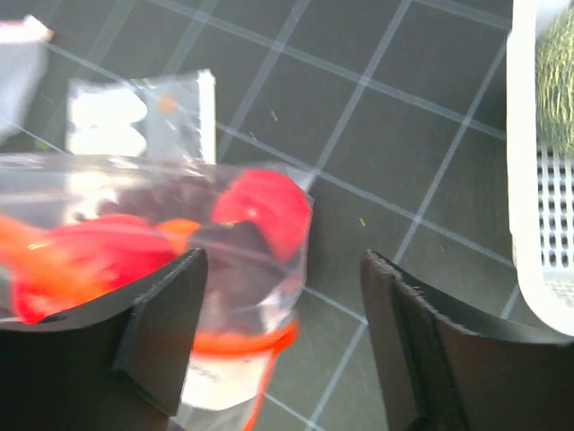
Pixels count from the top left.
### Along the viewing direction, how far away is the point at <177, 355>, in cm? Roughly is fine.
~11cm.

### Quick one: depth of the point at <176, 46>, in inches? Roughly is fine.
~16in.

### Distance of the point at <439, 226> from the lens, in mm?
~329mm.

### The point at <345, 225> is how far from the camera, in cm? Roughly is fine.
~34cm.

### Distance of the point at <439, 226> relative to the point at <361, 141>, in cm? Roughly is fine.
~11cm.

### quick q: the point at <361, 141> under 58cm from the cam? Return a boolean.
True

